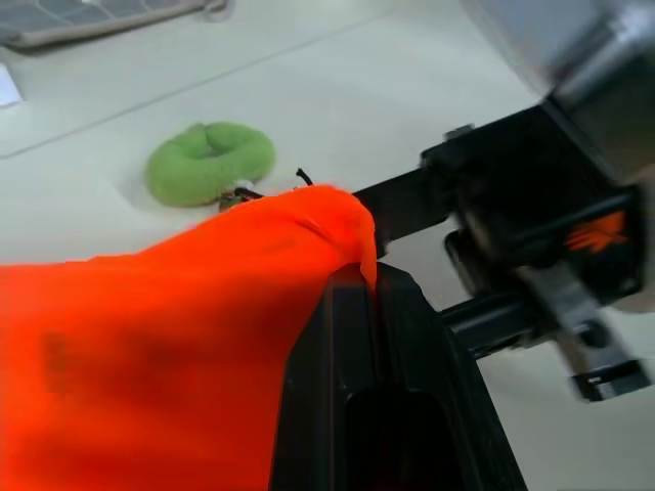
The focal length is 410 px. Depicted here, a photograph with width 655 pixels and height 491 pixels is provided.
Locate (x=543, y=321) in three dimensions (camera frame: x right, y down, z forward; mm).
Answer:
(55, 19, 101)

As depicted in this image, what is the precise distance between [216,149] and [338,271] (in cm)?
16.6

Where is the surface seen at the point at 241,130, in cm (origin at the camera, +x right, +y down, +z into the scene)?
(-5.2, -7.0, 24.6)

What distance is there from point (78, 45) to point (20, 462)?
1.192ft

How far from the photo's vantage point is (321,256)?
0.365 ft

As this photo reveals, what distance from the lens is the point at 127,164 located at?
0.246 meters

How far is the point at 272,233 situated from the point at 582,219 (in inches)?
3.08

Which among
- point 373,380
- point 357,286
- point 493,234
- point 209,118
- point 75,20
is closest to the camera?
point 373,380

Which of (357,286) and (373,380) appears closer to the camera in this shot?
(373,380)

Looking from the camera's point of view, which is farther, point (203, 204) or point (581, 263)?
point (203, 204)

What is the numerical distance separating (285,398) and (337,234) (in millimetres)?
59

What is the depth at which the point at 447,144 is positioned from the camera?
11.9 centimetres

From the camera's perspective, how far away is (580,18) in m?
0.075

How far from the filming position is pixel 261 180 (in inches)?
9.56

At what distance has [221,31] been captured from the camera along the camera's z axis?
1.313ft

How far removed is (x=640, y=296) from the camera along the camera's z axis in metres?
0.106

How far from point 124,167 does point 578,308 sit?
0.244 m

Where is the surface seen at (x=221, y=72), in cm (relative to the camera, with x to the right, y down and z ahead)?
(-8.9, -14.6, 33.9)

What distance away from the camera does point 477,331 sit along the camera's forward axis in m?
0.104

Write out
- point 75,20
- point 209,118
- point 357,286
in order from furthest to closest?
point 75,20 → point 209,118 → point 357,286

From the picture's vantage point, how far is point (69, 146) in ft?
0.838

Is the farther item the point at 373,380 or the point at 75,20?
the point at 75,20

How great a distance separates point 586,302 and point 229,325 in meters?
0.089
